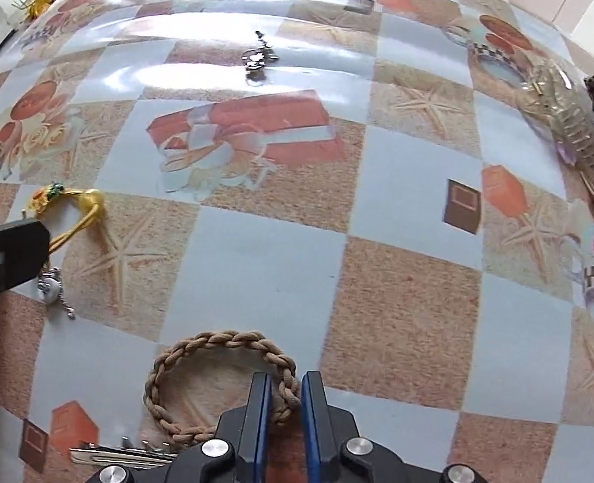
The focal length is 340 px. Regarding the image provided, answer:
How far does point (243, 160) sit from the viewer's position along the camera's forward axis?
0.520ft

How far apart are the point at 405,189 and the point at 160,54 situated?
0.18 m

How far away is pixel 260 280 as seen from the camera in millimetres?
138

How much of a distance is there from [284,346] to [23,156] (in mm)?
214

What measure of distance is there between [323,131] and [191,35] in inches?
5.24

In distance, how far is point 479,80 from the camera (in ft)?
0.62

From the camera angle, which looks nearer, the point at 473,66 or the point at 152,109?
the point at 152,109

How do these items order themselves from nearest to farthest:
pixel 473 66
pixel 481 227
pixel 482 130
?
pixel 481 227 < pixel 482 130 < pixel 473 66

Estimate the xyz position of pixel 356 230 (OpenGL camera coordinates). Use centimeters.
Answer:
(2.6, 0.5, -14.6)

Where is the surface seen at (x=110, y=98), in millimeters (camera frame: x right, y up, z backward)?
(-117, 99, -180)

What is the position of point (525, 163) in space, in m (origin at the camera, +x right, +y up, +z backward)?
(0.137, 0.053, -0.165)

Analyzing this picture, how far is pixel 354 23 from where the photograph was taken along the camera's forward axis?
0.664 feet

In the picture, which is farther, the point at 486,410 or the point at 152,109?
the point at 152,109

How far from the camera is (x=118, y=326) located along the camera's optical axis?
5.10 inches

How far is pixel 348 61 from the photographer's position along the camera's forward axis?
186mm

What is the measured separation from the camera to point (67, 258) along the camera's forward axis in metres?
0.14

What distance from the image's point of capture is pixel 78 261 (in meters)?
0.14

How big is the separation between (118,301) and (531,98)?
0.28 meters

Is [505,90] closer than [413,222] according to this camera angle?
No

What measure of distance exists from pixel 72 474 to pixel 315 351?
0.13m

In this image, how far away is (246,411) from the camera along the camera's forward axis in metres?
0.09

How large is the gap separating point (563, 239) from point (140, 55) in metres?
0.29

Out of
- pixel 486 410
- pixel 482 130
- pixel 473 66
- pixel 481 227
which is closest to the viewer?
pixel 486 410
